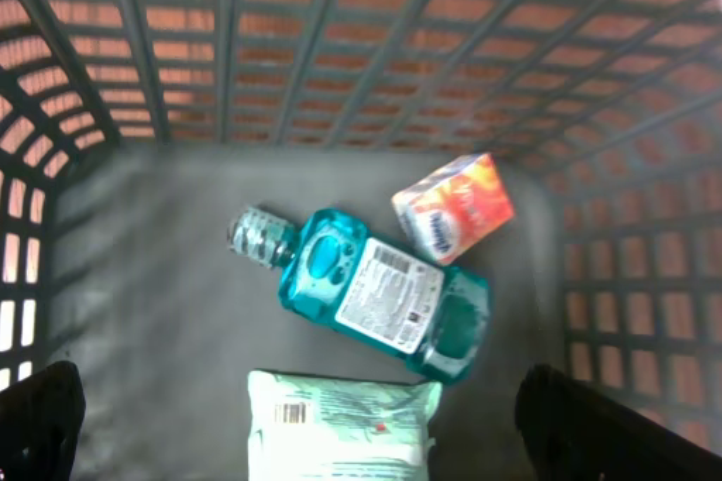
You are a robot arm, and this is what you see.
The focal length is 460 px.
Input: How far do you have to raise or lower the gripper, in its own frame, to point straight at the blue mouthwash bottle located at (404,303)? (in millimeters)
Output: The gripper's vertical error to the blue mouthwash bottle located at (404,303), expressed in its own frame, is 98 mm down.
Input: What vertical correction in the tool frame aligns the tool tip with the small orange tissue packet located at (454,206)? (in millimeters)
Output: The gripper's vertical error to the small orange tissue packet located at (454,206), expressed in its own frame, is 51 mm down.
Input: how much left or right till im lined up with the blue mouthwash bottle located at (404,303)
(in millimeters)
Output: Roughly 68 mm to the right.
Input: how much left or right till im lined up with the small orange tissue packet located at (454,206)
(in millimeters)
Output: Roughly 107 mm to the right.
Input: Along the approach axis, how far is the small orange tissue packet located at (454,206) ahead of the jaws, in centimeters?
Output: The small orange tissue packet located at (454,206): 21.3 cm.
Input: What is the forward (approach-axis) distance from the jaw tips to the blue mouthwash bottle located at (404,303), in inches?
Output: Around 6.6 in to go.
